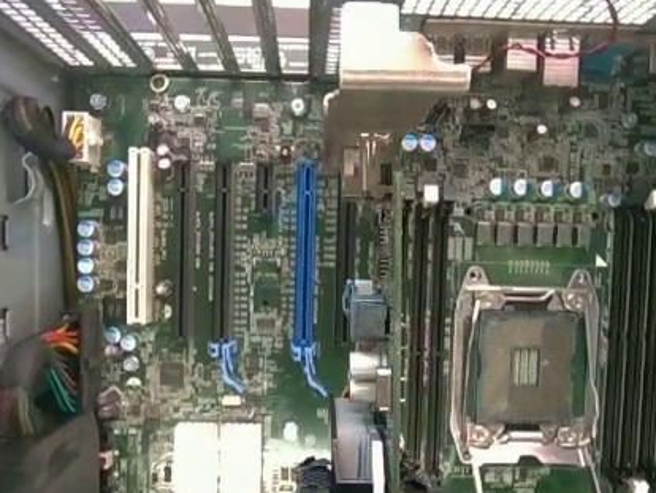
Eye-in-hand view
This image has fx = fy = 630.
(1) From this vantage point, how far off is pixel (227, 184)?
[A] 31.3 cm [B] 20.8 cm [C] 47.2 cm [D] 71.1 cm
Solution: [A]
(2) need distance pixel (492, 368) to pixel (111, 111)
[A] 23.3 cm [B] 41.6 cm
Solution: [A]
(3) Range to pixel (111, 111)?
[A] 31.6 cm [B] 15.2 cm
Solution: [A]
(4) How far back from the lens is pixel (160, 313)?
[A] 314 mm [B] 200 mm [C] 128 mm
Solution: [A]
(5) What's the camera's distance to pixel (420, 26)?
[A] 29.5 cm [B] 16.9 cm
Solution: [A]
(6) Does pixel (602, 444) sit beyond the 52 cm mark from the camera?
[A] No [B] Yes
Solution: [A]
